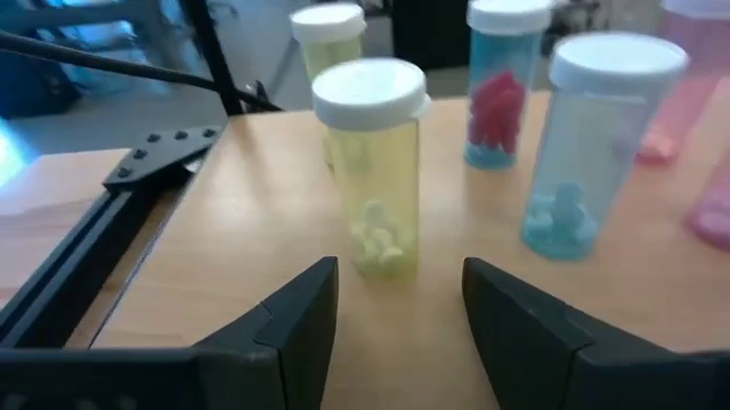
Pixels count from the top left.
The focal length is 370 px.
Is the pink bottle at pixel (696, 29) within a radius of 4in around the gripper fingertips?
nope
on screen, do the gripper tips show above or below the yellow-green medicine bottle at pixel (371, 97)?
below
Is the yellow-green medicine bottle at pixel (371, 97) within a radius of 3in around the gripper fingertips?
yep
